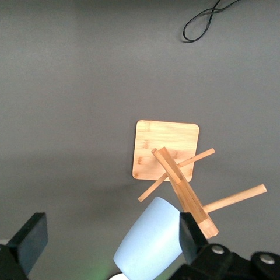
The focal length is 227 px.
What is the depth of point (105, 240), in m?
0.665
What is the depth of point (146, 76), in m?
0.555
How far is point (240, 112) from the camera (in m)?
0.574
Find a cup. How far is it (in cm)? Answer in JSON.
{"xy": [154, 245], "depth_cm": 28.7}
